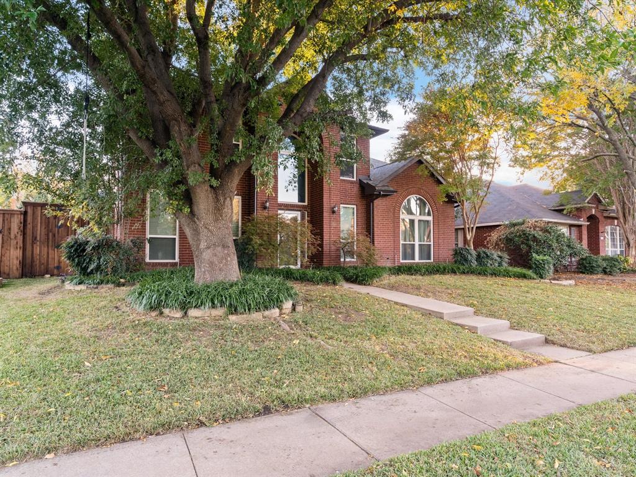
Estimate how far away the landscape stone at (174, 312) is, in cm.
624.6
